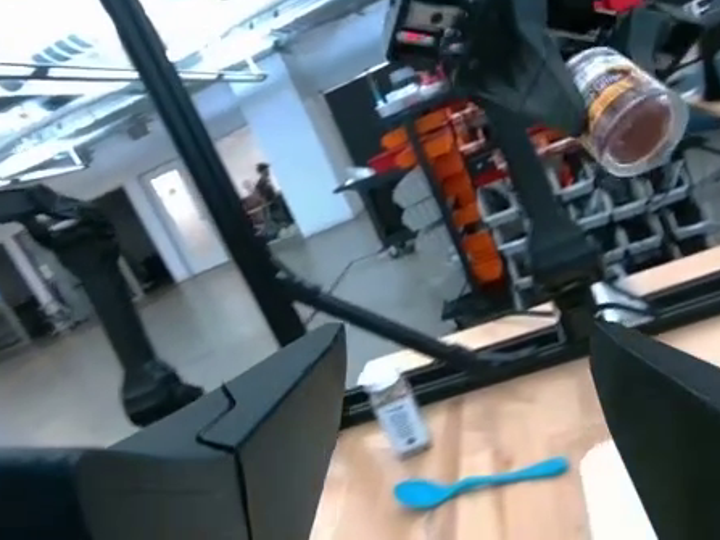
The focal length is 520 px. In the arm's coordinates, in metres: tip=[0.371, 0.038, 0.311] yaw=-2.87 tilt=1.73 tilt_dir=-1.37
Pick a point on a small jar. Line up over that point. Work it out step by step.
Small jar: pixel (637, 112)
Going straight down, the gripper lands: below the picture
Gap right in the picture ≈ 0.095 m
Gap up in the picture ≈ 0.115 m
Picture right, in the arm's axes = (cos(yaw), sin(yaw)) = (cos(-2.87), sin(-2.87)) = (-0.963, -0.268)
Picture up, in the arm's axes = (-sin(yaw), cos(yaw)) = (0.268, -0.963)
Move = gap right × picture right + gap up × picture up = 0.095 × (-0.963, -0.268) + 0.115 × (0.268, -0.963) = (-0.061, -0.136) m
New position = tip + move = (0.371, 0.038) + (-0.061, -0.136) = (0.310, -0.098) m
Length of the move = √((-0.061)² + (-0.136)²) = 0.149 m
Lined up to begin with (within 0.02 m)? 0.149 ≥ 0.02, so no
